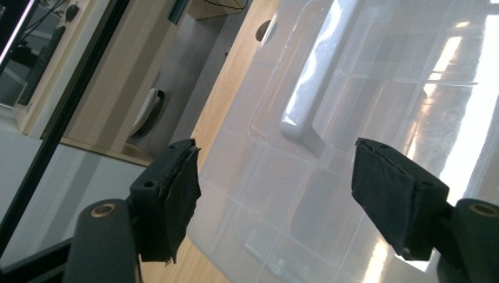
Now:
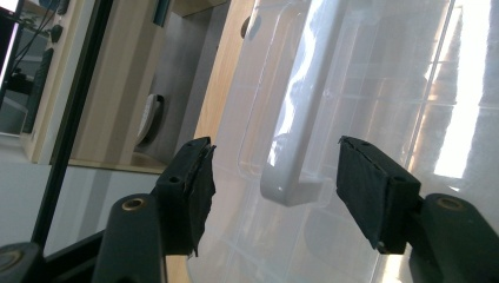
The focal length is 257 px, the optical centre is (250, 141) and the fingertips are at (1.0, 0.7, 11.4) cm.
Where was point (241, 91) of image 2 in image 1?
[260, 69]
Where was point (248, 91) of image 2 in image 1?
[267, 69]
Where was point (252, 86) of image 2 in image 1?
[271, 65]
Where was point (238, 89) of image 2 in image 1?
[257, 67]
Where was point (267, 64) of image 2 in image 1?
[286, 47]
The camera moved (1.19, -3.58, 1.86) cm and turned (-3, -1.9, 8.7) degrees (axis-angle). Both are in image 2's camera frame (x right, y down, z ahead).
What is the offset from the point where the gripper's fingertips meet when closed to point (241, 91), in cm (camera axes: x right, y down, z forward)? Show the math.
In image 1: (260, 69)
Lens distortion: small
Without the rotation = (260, 69) rotated by (3, 1.9, -8.7) degrees = (257, 53)
Disparity in y = 53 - 91 = -38 px
Pixels from centre = 53 - 141 = -88 px
Depth = (focal length × move down - pixels from centre × move ahead) / disparity = (257 × (-3.58) - (-88) × 1.86) / (-38) = (-920.06 - (-163.68)) / (-38) = -756.38 / (-38) = 19.9 cm
Right of the camera = (x - centre x) × depth / focal length = (241 - 250) × 19.9 / 257 = -0.7 cm
Down from the camera = (y - centre y) × depth / focal length = (91 - 141) × 19.9 / 257 = -3.9 cm
Offset = (right, down, depth) - fingertips = (-0.7, -3.9, 19.9) - (1.0, 0.7, 11.4) = (-1.7, -4.6, 8.5) cm
Between the fingers? no
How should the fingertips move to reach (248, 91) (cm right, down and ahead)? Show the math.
In image 1: (267, 69)
Lens distortion: small
Without the rotation = (267, 69) rotated by (3, 1.9, -8.7) degrees = (264, 52)
Disparity in y = 52 - 91 = -39 px
Pixels from centre = 52 - 141 = -89 px
Depth = (focal length × move down - pixels from centre × move ahead) / disparity = (257 × (-3.58) - (-89) × 1.86) / (-39) = (-920.06 - (-165.54)) / (-39) = -754.52 / (-39) = 19.3 cm
Right of the camera = (x - centre x) × depth / focal length = (248 - 250) × 19.3 / 257 = -0.2 cm
Down from the camera = (y - centre y) × depth / focal length = (91 - 141) × 19.3 / 257 = -3.8 cm
Offset = (right, down, depth) - fingertips = (-0.2, -3.8, 19.3) - (1.0, 0.7, 11.4) = (-1.2, -4.5, 7.9) cm
Between the fingers? no
